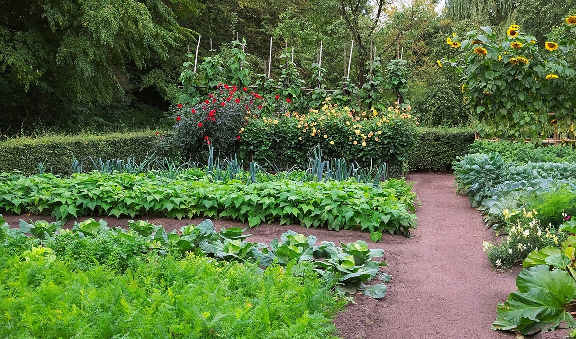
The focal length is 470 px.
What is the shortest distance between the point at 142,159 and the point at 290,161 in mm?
3691

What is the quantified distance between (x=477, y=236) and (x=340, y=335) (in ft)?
11.0

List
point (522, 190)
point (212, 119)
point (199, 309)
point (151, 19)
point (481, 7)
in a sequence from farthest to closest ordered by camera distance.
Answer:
point (481, 7)
point (151, 19)
point (212, 119)
point (522, 190)
point (199, 309)

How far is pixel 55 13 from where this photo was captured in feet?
38.4

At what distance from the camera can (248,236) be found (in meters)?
4.73

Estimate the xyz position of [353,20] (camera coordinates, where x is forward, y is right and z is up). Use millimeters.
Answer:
(18766, 2601, 5944)

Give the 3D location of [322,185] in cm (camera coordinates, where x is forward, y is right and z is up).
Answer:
(574, 42, -20)

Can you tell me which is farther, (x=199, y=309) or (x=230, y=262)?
(x=230, y=262)

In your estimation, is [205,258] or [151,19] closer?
[205,258]

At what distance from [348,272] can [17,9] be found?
13692 millimetres

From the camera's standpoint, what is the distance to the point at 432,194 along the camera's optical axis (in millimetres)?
8672

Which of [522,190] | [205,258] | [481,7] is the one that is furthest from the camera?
[481,7]

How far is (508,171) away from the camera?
6.82 metres

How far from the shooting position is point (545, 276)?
9.66 feet

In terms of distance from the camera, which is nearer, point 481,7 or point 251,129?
point 251,129

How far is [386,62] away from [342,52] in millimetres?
2398

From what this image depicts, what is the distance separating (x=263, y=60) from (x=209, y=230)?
16741mm

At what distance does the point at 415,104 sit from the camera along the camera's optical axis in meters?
17.3

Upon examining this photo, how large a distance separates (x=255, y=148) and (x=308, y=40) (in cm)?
1106

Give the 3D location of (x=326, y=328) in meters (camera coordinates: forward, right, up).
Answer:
(2.29, 0.19, -0.77)

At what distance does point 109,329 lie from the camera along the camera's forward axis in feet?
6.86

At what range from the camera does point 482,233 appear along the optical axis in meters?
5.68

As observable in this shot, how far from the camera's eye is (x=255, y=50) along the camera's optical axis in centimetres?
2183
